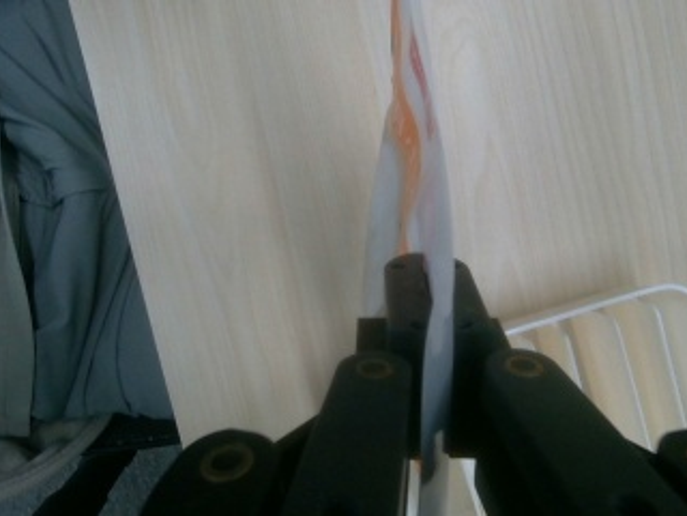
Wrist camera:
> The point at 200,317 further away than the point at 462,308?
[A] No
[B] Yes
B
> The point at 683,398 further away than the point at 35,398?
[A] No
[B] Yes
A
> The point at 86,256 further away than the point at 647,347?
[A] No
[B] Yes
B
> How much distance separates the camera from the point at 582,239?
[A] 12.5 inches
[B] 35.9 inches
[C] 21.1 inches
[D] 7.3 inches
A
